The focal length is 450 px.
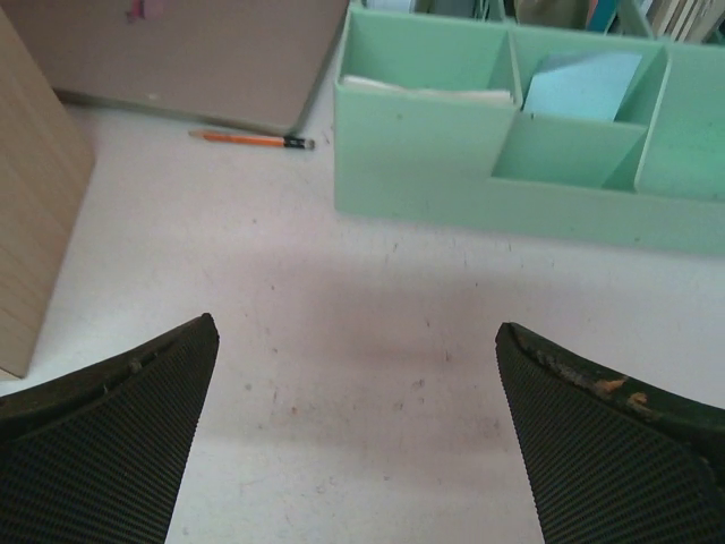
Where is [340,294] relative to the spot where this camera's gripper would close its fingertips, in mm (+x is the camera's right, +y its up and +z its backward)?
(-10, 8, -98)

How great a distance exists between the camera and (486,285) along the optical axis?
0.840ft

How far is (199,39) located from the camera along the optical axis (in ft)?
1.137

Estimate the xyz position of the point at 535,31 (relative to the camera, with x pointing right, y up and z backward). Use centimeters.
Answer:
(8.8, 12.4, -22.5)

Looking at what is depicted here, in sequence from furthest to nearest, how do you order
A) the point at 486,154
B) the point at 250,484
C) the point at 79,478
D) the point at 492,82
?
the point at 492,82 → the point at 486,154 → the point at 250,484 → the point at 79,478

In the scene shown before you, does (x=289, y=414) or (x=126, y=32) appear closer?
(x=289, y=414)

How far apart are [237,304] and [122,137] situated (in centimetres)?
15.4

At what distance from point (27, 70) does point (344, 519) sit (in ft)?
0.872

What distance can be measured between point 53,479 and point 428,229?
22.9 cm

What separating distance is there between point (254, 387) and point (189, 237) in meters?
0.100

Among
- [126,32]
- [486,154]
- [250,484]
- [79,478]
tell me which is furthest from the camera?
[126,32]

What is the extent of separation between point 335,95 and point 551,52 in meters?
0.122

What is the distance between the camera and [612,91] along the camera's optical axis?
0.243 m

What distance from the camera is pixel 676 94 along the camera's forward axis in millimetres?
244

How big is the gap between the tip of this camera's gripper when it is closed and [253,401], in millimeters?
93

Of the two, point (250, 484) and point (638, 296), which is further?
point (638, 296)

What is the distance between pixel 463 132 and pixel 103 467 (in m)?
0.191

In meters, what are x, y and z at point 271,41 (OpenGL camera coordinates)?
(-0.070, 0.184, -0.349)

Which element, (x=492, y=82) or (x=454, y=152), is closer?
(x=454, y=152)

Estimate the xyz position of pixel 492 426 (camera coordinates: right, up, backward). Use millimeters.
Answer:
(63, -72, -216)

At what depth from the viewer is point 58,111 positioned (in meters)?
0.250

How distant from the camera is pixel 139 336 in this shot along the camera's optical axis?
22.9 cm

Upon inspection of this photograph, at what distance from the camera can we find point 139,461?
0.100 metres

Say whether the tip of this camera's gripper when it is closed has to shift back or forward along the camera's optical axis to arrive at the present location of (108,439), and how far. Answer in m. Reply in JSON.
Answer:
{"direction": "back", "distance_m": 0.062}

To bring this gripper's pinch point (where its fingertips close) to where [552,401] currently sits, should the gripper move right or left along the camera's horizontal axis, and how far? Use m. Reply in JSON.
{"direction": "right", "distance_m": 0.048}

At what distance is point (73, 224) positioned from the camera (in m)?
0.257

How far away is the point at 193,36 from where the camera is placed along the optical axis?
0.347 meters
